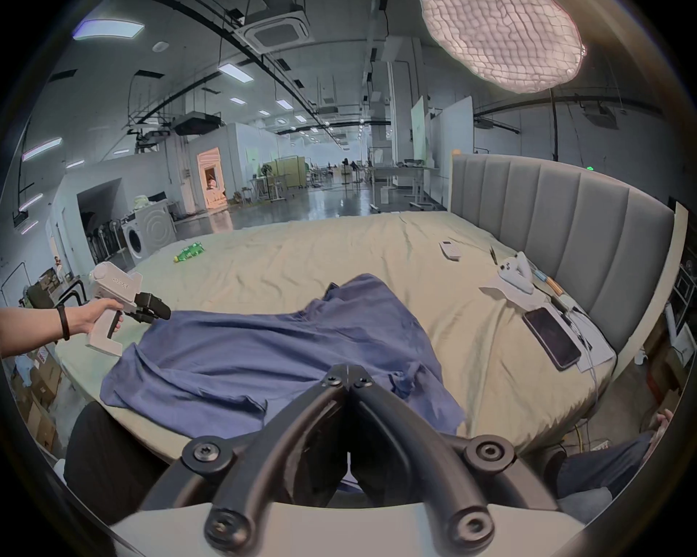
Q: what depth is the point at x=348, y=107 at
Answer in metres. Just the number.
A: 5.77
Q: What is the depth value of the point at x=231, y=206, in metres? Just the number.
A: 5.76
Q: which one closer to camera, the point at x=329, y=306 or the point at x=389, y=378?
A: point at x=389, y=378
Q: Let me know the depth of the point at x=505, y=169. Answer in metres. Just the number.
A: 0.56
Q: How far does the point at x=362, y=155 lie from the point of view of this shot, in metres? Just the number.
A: 6.45
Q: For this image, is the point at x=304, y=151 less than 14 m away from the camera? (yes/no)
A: Yes.
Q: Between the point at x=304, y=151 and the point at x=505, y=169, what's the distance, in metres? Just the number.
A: 7.57
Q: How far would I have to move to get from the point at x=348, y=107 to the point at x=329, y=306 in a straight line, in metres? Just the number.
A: 8.22
